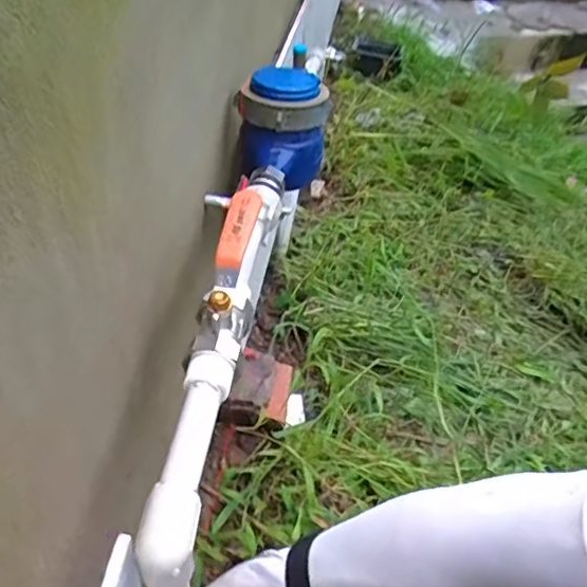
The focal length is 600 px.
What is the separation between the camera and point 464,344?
1.002 metres

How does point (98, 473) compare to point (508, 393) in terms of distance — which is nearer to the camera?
point (98, 473)

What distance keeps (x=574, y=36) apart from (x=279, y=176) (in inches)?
78.86

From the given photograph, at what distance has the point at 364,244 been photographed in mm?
1074

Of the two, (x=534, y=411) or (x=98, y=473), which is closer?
(x=98, y=473)

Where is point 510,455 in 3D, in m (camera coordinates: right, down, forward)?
(0.309, 0.231, 0.852)

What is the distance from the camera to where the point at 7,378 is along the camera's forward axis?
23.6cm

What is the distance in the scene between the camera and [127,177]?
33.0 centimetres

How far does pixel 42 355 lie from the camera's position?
0.265m

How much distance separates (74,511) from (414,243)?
910 millimetres

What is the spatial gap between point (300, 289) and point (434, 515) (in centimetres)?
63.9

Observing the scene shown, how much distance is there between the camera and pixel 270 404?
78.4cm

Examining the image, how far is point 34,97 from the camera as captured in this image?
0.226 meters

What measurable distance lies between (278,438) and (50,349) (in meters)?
0.514

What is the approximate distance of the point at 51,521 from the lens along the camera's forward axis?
30.5 cm

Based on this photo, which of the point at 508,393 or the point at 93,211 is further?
the point at 508,393

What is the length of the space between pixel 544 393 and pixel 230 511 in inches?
21.06

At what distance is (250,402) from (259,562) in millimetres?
306

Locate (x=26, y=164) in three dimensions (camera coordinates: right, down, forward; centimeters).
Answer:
(-10.1, -4.9, 22.7)

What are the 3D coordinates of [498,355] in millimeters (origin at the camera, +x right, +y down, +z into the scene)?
(347, 105, 1010)

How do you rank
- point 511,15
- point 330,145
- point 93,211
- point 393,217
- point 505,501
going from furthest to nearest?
point 511,15
point 330,145
point 393,217
point 505,501
point 93,211

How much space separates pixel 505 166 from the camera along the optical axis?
1.292 meters

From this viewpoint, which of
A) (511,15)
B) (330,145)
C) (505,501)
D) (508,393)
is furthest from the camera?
(511,15)
